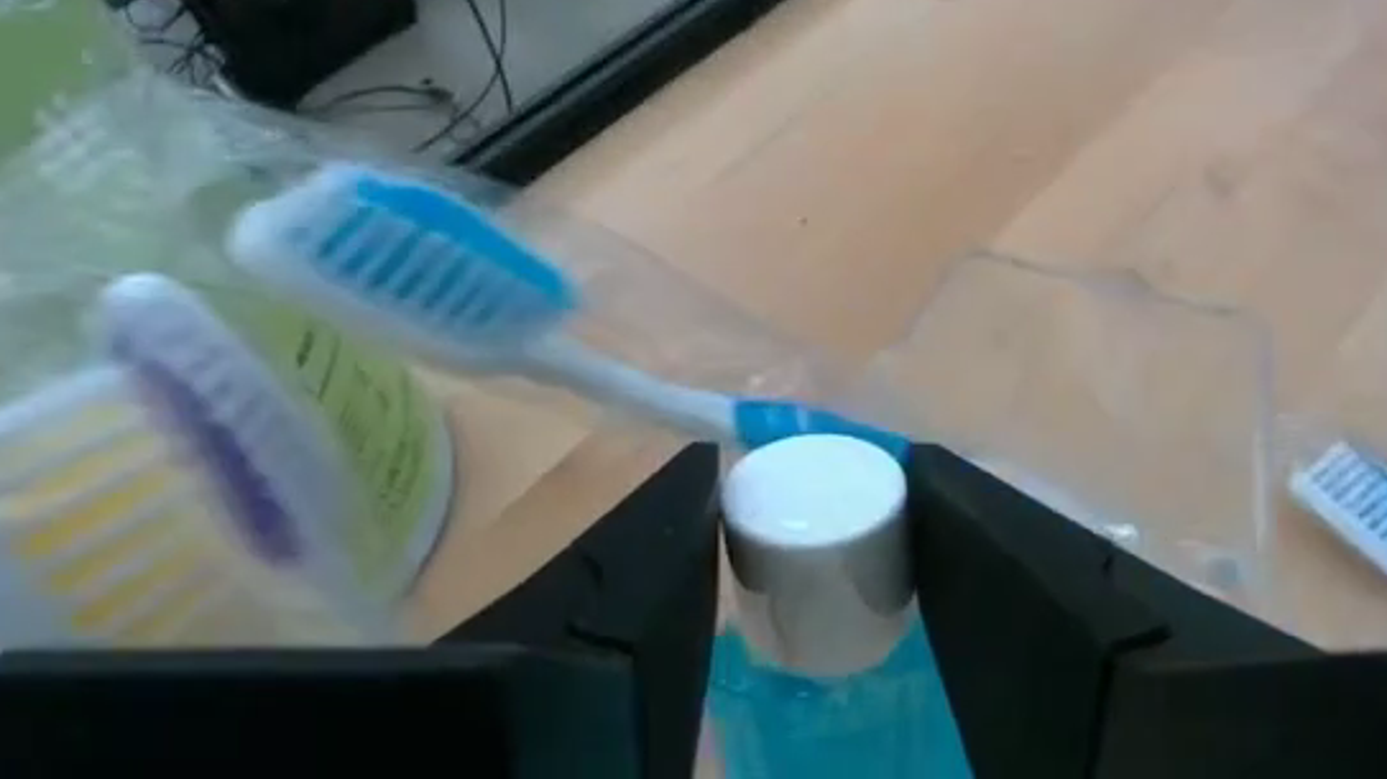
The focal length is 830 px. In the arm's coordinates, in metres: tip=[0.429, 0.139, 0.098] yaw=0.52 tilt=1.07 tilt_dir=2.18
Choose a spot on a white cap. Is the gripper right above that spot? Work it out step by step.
White cap: pixel (808, 496)
Going straight down, the gripper lands at: (808, 471)
Gap right in the image: about 0.000 m
Gap up in the image: about -0.008 m
Image right, in the arm's axes = (cos(yaw), sin(yaw)) = (cos(0.52), sin(0.52)) = (0.868, 0.497)
Image up, in the arm's axes = (-sin(yaw), cos(yaw)) = (-0.497, 0.868)
Move = gap right * image right + gap up * image up = 0.000 * (0.868, 0.497) + (-0.008) * (-0.497, 0.868) = (0.004, -0.007) m
Target = tip + move = (0.429, 0.139) + (0.004, -0.007) = (0.433, 0.132) m
Distance to move = sqrt(0.004^2 + (-0.007)^2) = 0.008 m
Lined up (within 0.02 m)? 0.008 < 0.02, so yes
